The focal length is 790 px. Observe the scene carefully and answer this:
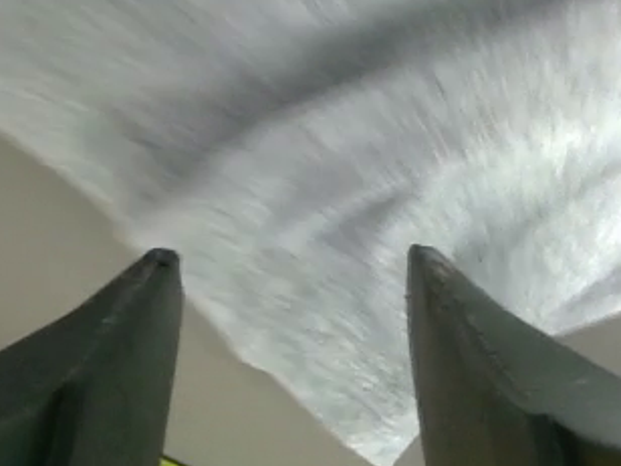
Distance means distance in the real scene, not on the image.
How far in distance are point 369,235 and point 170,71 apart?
0.216 ft

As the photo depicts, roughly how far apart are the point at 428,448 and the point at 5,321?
16.7 cm

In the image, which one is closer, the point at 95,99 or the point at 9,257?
the point at 95,99

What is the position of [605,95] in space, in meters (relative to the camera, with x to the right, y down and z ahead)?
(0.065, -0.030, 0.173)

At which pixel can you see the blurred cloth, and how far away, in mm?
[476, 45], 170 mm

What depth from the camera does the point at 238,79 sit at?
18.2 cm

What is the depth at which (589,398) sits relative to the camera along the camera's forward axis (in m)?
0.081

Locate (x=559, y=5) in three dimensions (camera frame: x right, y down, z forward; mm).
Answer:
(52, -47, 162)

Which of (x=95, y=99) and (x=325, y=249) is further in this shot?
(x=325, y=249)

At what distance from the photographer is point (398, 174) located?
19.1 cm

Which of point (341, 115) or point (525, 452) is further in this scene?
point (341, 115)

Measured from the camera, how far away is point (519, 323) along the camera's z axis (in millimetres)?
106

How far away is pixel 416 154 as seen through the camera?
7.33 inches

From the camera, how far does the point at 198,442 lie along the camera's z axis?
28.3 centimetres

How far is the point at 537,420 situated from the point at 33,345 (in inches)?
2.36

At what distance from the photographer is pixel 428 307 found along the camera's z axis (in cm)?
12.3

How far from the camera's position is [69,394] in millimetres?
82

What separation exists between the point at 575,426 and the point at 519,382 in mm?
17
